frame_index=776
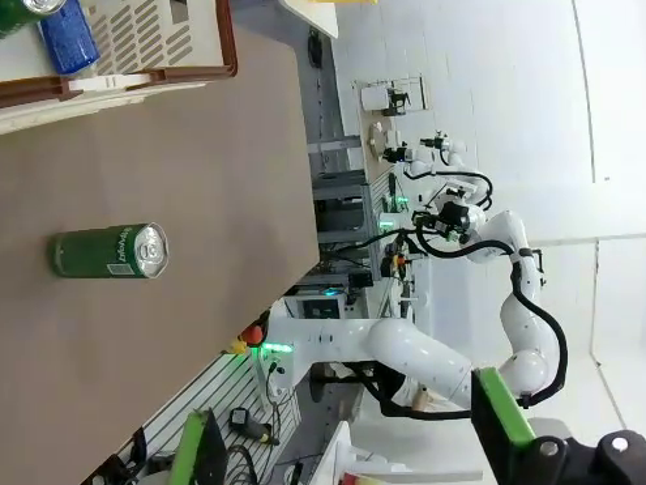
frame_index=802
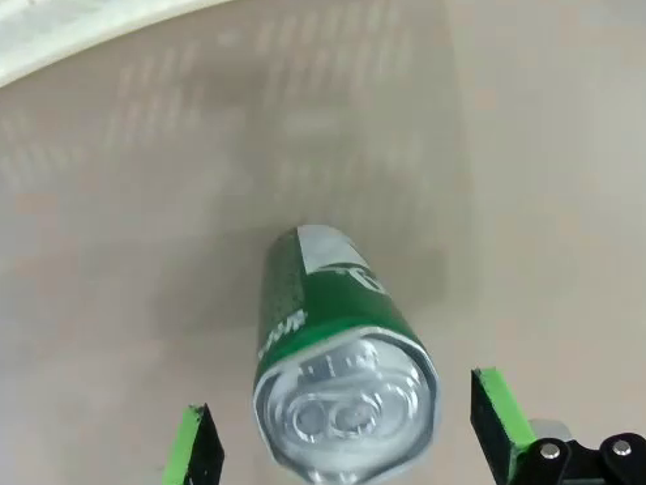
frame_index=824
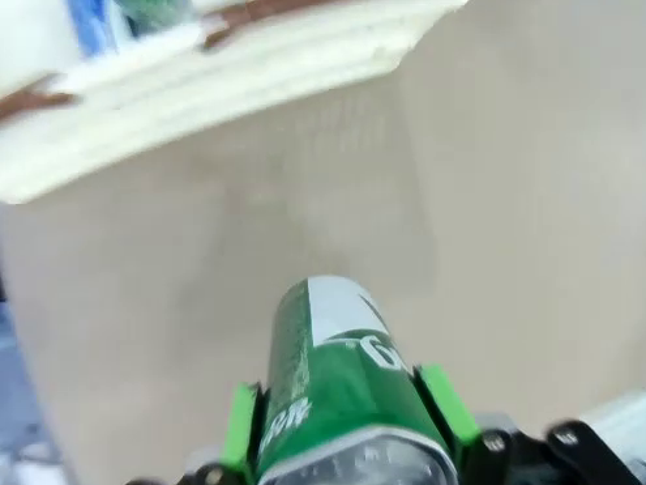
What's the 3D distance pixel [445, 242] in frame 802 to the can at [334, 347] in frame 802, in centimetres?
about 15 cm
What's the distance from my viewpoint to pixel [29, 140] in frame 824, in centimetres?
about 24 cm
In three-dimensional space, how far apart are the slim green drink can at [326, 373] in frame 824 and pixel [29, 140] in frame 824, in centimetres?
about 23 cm
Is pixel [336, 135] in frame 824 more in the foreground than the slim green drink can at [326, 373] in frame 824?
no
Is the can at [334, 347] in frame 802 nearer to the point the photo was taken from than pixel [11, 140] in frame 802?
yes
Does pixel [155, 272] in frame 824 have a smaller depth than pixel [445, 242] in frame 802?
no
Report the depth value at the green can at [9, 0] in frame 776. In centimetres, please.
about 27 cm
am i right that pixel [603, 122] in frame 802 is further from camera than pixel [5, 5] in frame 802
yes
